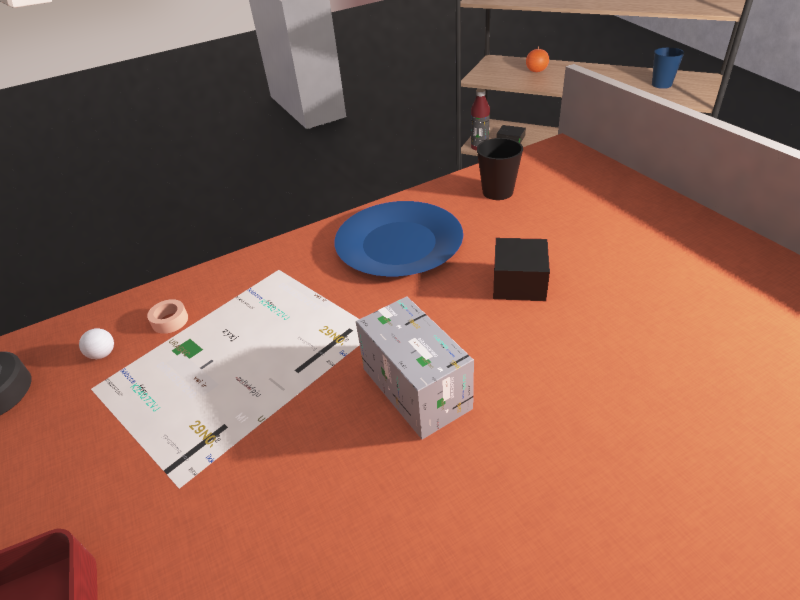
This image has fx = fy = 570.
The distance between the lens and the box @ (x=521, y=269) is 73.4 centimeters.
The spot at pixel (x=664, y=306) sits 73.8 centimeters from the camera.
The image puts the plate @ (x=398, y=238) at a depth of 88.9 centimeters.
